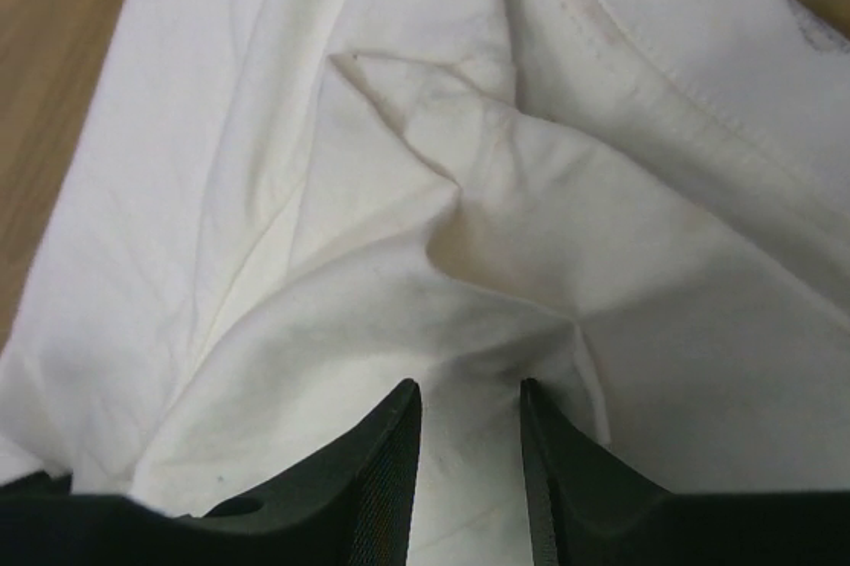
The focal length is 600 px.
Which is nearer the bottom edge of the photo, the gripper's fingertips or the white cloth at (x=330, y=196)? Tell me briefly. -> The gripper's fingertips are closer to the bottom edge than the white cloth at (x=330, y=196).
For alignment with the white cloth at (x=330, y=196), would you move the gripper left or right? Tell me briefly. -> left
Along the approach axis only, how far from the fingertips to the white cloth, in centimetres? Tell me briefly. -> 5.4cm more.
